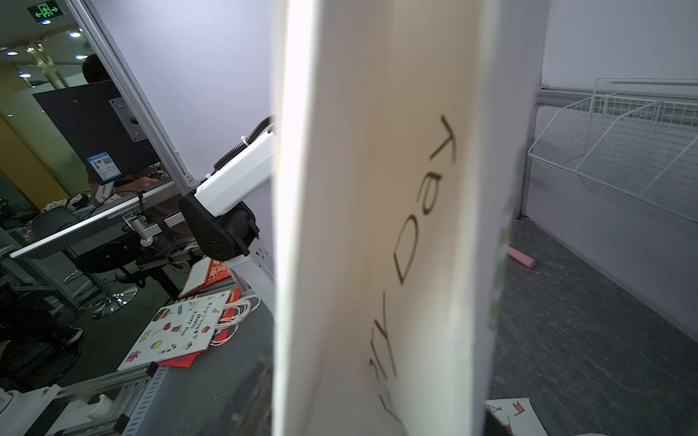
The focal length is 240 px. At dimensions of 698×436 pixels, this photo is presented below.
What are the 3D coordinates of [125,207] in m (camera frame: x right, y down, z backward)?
(-0.652, -0.012, -0.705)

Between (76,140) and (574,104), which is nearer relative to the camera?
(574,104)

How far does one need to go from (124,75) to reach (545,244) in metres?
1.200

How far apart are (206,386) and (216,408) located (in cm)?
7.5

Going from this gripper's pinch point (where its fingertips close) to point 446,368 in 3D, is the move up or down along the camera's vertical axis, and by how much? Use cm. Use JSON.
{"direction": "up", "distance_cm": 1.7}

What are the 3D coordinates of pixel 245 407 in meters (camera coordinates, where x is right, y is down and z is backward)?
(-0.027, 0.047, -0.063)

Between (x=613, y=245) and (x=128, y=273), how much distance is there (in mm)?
1957

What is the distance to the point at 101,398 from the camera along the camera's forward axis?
0.658 metres

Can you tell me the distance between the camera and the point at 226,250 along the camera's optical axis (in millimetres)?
383

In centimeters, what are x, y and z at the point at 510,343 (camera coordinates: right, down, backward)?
(34.8, 26.8, -53.3)

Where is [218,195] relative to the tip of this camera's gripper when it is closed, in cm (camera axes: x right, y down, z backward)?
(-18.9, -7.2, -25.4)

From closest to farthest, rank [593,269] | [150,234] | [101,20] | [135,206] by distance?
[101,20]
[593,269]
[135,206]
[150,234]

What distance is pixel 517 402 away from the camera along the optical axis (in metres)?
0.448

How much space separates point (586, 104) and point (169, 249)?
5.258ft

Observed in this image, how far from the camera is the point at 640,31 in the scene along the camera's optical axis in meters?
0.447

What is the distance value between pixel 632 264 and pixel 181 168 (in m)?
1.149

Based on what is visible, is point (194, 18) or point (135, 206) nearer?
point (194, 18)

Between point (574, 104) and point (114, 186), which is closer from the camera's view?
point (574, 104)

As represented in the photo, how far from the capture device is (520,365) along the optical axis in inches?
19.56

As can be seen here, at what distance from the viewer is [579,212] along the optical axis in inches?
25.45

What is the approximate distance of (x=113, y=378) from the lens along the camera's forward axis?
2.280ft

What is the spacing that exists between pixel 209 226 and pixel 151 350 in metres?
0.665

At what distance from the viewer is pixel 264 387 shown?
0.072 m

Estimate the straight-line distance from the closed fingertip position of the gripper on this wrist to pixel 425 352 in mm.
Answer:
43

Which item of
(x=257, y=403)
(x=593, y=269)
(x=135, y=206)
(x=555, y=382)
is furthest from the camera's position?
(x=135, y=206)

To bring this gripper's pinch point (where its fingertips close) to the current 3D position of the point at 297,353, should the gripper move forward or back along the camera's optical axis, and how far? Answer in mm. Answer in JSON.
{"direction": "back", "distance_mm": 36}

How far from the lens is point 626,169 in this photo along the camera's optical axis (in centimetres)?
50.7
